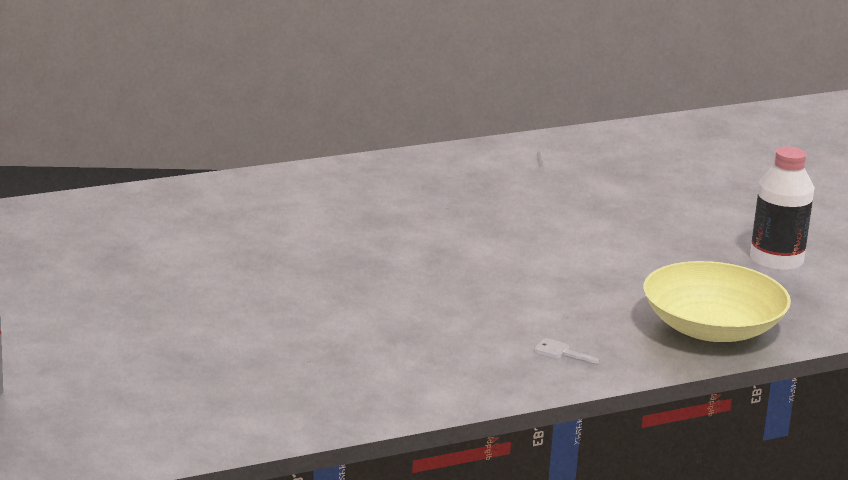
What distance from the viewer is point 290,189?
2.223m

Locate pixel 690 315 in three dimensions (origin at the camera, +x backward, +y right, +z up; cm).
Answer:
(-199.5, 25.2, -7.1)

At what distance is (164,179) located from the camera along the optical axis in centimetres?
222.9

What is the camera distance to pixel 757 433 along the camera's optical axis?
1530mm

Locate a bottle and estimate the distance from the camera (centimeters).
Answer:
(783, 212), 208.2 centimeters

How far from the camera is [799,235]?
2.096 metres

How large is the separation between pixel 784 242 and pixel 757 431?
594mm

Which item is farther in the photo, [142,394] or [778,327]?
[778,327]

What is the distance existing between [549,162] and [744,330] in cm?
46.9

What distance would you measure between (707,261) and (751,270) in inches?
1.70

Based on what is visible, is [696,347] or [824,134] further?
[824,134]

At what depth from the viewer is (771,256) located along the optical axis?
6.903 ft

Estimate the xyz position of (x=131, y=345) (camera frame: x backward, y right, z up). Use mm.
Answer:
(-1891, -262, -94)

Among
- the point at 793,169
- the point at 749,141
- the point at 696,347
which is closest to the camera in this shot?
the point at 696,347

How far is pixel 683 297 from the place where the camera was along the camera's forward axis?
201.7 cm

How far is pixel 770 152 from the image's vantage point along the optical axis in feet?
7.833

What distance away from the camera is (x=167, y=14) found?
4.331 m

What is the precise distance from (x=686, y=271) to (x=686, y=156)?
36.1 centimetres
